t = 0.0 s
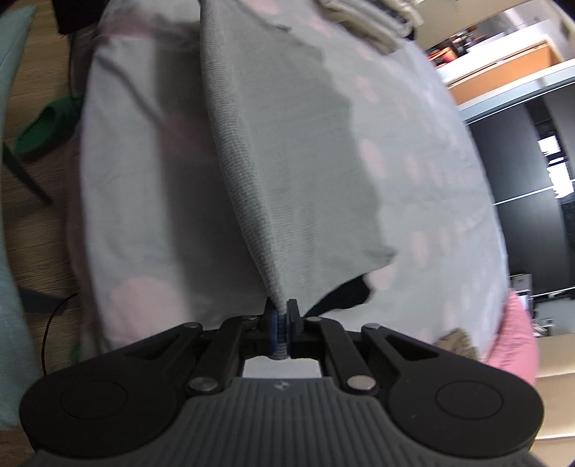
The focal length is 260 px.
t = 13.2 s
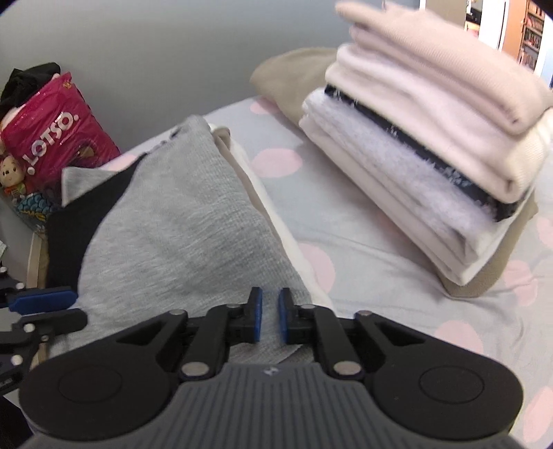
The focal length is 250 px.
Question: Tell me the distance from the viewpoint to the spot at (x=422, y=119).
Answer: around 15.7 cm

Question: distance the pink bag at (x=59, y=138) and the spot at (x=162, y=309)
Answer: around 100.6 cm

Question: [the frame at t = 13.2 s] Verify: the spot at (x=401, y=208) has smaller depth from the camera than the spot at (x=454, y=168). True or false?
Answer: false

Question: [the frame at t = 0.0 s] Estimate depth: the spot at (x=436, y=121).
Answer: around 67.7 cm

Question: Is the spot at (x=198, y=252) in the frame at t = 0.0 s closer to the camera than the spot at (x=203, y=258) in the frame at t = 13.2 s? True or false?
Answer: false

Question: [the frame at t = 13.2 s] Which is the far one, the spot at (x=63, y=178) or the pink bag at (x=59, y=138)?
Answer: the pink bag at (x=59, y=138)

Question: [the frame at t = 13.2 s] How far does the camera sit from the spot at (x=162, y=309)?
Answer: around 15.0 cm

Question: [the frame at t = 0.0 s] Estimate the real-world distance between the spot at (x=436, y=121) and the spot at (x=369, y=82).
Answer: around 39.8 cm

